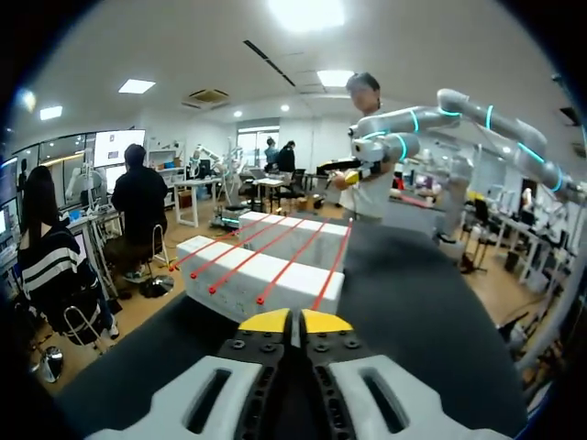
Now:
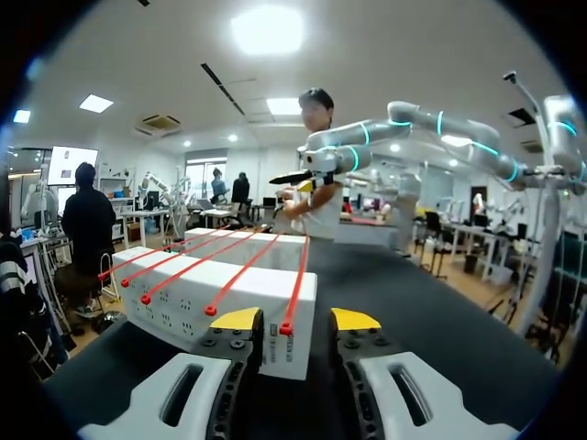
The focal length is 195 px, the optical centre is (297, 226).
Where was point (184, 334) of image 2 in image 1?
[238, 311]
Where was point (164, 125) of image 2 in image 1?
[212, 98]
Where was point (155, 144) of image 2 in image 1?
[204, 116]
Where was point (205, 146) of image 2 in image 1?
[257, 115]
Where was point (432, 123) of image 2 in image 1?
[481, 117]
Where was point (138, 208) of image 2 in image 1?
[189, 177]
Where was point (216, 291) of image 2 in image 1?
[265, 284]
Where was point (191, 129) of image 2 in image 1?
[240, 101]
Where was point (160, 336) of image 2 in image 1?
[216, 310]
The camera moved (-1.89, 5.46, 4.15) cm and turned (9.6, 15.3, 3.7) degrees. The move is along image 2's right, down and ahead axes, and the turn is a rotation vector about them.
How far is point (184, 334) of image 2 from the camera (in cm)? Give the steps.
Same point in image 1: (238, 311)
Lens distortion: too large to triangulate
Estimated depth ≈ 17.3 cm
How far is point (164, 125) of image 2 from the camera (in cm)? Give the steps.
Same point in image 1: (212, 98)
Lens distortion: too large to triangulate
Estimated depth ≈ 301.5 cm
